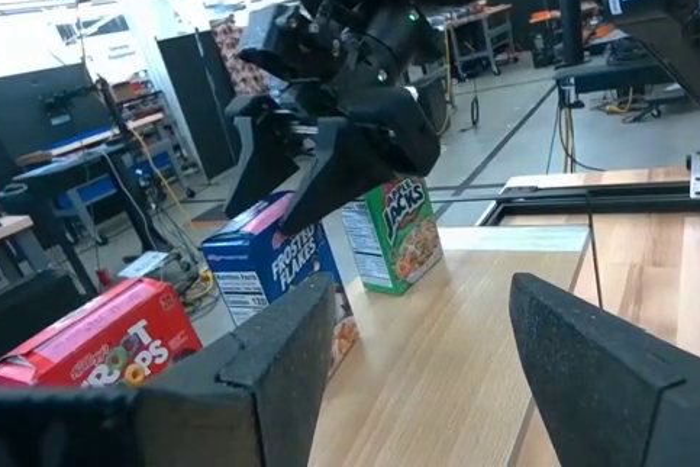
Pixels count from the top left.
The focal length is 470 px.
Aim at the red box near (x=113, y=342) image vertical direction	Down
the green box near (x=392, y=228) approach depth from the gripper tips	266 mm
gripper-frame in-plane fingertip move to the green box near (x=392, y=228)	2 mm left; 92 mm down
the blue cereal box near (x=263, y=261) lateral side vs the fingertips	Left
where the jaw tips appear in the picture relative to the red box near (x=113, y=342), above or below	Above
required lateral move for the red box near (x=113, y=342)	Left
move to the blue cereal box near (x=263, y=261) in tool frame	81 mm left; 69 mm down; 156 mm forward
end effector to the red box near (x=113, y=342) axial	86 mm
